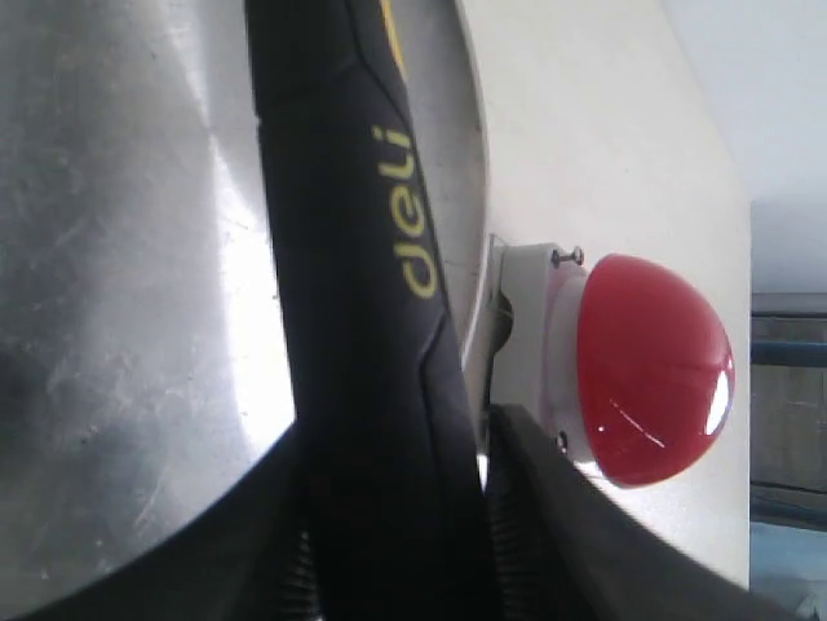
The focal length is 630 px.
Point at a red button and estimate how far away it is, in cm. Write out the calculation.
Position in the image: (655, 371)
Edges: (655, 265), (655, 481)
Size in the image = 481 − 265 = 216 px
Actual size ≈ 8.1 cm
Distance = focal length × actual size / size in the image = 630 × 8.1 / 216 = 23.6 cm
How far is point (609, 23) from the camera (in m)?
0.374
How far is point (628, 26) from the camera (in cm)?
40.6
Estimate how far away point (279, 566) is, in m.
0.085
